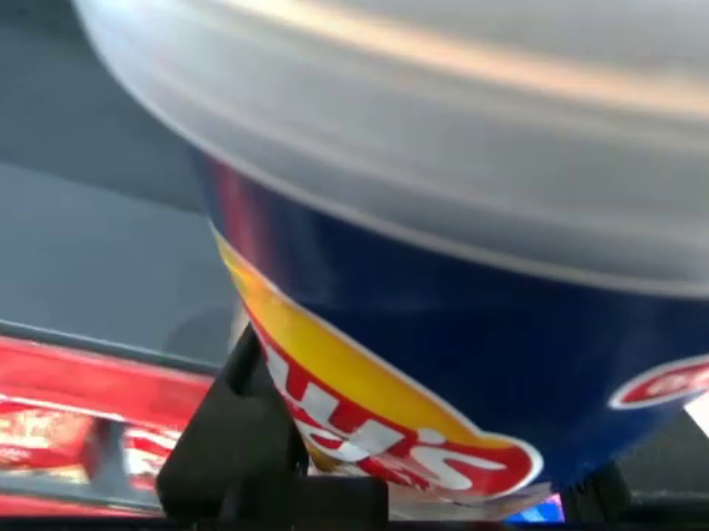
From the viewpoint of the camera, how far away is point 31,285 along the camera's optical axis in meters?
0.293

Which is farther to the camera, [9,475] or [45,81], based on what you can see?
[9,475]

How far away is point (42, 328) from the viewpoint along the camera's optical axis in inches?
11.02

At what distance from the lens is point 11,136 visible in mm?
355

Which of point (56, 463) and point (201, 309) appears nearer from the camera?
point (201, 309)

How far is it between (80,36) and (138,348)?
0.290 metres

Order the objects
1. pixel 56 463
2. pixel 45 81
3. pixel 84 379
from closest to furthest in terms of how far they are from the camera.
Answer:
pixel 84 379
pixel 45 81
pixel 56 463

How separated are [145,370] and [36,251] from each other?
0.105 m

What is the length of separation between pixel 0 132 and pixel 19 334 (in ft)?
0.552

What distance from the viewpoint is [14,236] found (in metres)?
0.309

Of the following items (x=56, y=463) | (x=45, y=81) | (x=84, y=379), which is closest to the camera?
(x=84, y=379)

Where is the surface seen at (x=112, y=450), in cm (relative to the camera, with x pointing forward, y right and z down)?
(60.7, -29.4, 22.7)

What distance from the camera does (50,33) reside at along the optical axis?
1.359 ft

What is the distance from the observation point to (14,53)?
0.406 m

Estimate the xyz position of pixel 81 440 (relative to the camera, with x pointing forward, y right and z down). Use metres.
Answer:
(0.528, -0.288, 0.186)

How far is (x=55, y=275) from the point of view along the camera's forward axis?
302 mm

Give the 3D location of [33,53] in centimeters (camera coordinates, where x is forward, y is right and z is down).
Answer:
(41.3, -26.5, -17.6)

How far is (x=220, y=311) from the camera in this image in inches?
12.63

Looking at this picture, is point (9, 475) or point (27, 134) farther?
point (9, 475)

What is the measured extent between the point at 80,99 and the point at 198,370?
10.07 inches

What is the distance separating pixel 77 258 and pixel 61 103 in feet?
0.505

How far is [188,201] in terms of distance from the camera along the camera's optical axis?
0.369m

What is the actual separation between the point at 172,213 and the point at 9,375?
5.53 inches
